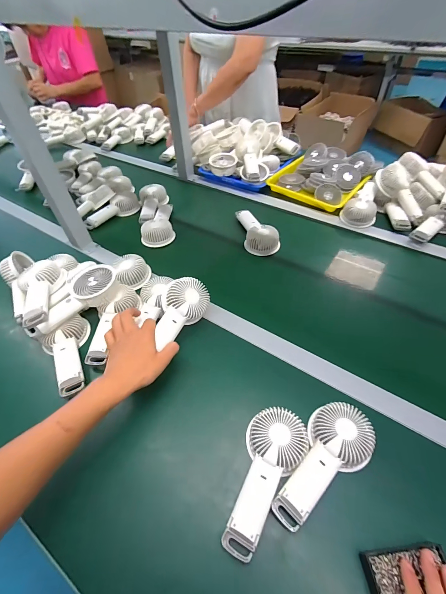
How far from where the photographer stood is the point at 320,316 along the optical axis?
2.803ft

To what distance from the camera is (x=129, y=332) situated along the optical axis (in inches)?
17.93

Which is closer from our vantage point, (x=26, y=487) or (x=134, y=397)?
(x=26, y=487)

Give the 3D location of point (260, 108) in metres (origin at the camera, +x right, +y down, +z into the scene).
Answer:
(0.150, -0.751, 1.119)

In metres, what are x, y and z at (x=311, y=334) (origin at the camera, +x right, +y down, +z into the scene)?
(0.278, 0.116, 0.880)

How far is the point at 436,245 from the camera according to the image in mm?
671

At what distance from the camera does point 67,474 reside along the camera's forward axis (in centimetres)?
40.0

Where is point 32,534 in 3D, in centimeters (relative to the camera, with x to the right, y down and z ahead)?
(-23.5, 29.4, 34.7)

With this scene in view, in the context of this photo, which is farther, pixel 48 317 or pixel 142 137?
pixel 142 137

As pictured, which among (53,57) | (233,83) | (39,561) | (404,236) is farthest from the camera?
(53,57)

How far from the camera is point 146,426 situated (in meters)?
0.476

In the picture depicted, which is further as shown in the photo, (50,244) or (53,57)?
(53,57)

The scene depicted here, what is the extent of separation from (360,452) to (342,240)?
0.558 metres

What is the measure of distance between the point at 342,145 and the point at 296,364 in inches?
87.29

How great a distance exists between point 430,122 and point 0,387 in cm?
295.7

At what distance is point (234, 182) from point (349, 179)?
35.4 centimetres

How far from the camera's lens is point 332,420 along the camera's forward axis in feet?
1.318

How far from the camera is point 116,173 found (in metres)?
0.967

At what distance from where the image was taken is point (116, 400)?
1.250ft

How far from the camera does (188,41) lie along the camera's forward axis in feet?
3.640

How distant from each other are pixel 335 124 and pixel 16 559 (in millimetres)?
2604

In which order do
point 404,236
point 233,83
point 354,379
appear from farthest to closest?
point 233,83
point 404,236
point 354,379

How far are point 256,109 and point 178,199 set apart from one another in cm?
54.9
